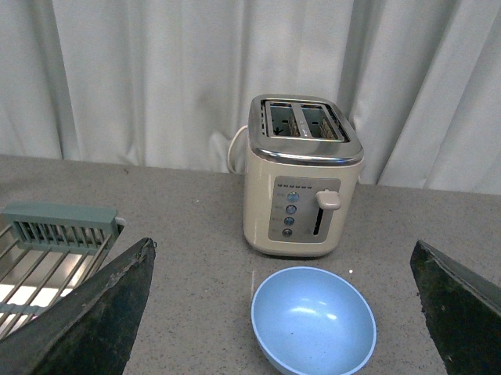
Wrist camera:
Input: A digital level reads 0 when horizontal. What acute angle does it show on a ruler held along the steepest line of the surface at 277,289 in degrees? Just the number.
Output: 61
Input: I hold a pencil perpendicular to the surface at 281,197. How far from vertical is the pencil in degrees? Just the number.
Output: 87
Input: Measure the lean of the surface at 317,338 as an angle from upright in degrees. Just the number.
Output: 85
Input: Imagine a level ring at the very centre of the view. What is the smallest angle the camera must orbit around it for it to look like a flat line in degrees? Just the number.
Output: 33
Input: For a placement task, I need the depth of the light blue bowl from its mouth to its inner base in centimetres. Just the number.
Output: 5.3
